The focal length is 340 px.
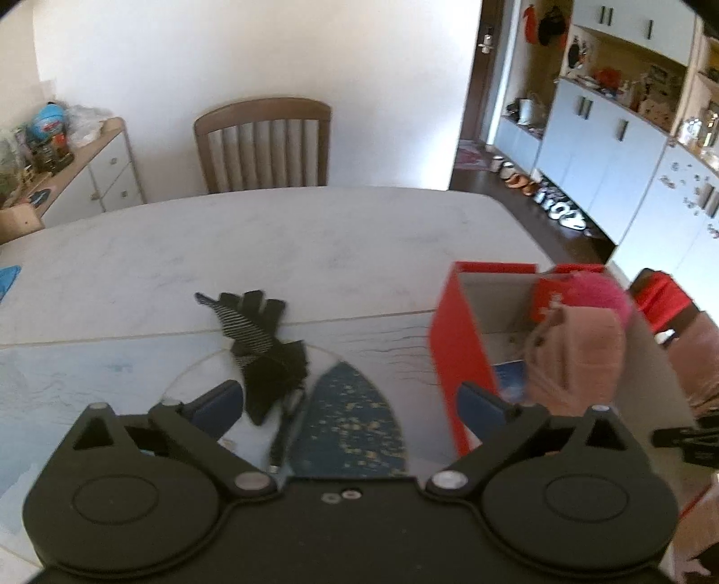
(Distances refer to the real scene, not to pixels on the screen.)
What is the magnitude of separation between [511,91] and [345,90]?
226.9cm

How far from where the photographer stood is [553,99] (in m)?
1.822

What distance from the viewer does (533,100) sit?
2190 millimetres

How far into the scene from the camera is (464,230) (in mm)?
520

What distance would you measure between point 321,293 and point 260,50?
0.994m

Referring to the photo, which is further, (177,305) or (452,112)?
(452,112)

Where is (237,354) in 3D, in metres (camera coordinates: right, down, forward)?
(-0.120, 0.050, 0.327)

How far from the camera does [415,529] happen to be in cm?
4.7

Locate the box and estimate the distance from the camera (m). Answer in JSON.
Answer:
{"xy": [454, 342], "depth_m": 0.284}

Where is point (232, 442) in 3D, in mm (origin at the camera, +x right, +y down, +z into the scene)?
(-113, 126, 277)

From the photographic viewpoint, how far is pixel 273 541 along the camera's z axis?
0.144 ft

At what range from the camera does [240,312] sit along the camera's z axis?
369mm

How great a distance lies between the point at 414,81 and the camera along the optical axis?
1.028 metres

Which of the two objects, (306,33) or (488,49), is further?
(488,49)

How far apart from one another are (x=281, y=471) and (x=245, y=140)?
42.83 inches

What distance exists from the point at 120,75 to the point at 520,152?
2854 mm

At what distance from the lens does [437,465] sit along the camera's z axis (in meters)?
0.274

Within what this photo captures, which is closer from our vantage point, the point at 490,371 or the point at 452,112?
the point at 490,371

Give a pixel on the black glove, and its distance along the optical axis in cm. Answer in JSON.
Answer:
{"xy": [265, 346], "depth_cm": 33.5}
